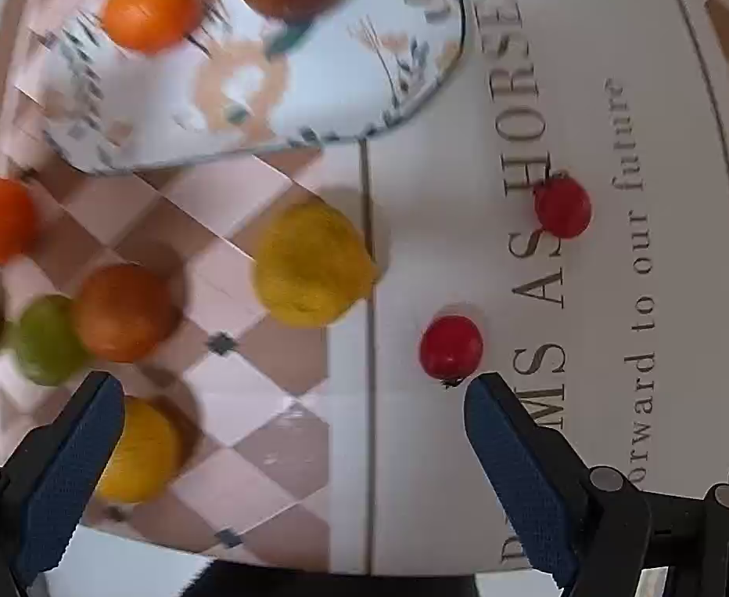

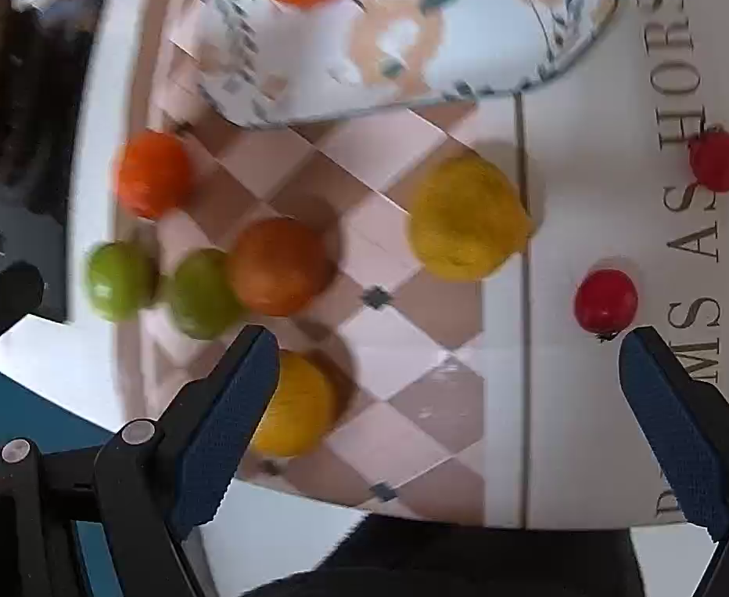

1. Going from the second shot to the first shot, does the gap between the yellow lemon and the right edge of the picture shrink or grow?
grow
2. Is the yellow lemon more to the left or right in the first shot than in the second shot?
left
